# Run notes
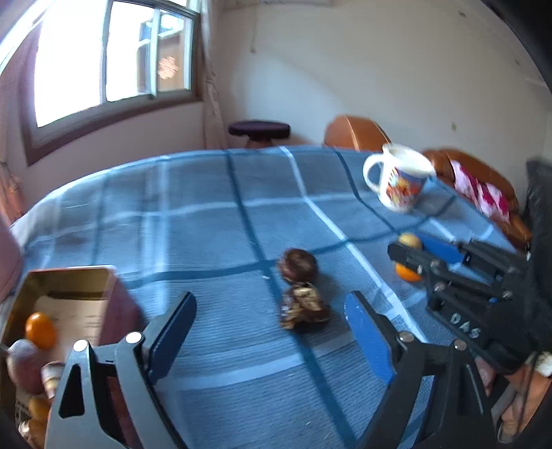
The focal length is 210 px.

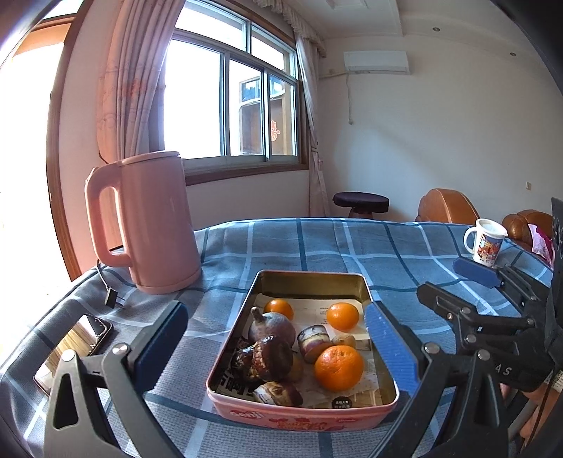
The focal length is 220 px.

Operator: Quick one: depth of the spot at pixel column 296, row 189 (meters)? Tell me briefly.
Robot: That's 2.241 metres.
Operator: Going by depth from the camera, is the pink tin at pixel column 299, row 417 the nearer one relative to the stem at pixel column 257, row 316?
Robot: Yes.
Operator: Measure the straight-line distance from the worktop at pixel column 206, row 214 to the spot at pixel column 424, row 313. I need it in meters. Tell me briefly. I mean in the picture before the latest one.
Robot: About 0.278 metres apart.
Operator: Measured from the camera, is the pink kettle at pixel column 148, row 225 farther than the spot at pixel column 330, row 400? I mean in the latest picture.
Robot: Yes.
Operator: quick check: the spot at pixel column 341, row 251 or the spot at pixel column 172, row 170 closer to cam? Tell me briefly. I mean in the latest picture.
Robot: The spot at pixel column 172, row 170.
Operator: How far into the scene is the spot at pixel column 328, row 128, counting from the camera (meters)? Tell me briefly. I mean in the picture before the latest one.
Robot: The camera is 1.712 metres from the spot at pixel column 328, row 128.
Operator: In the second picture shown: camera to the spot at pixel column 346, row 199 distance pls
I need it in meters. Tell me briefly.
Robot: Roughly 2.035 metres from the viewpoint.
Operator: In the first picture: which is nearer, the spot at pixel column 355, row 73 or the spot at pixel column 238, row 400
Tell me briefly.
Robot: That would be the spot at pixel column 238, row 400.
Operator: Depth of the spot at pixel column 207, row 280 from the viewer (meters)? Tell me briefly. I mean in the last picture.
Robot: Close to 0.363 metres.
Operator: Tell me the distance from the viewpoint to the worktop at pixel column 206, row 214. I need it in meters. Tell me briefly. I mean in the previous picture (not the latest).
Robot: Maybe 0.259 metres.
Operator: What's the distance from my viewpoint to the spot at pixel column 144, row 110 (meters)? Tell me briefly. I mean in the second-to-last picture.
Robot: 1.109 metres or so.
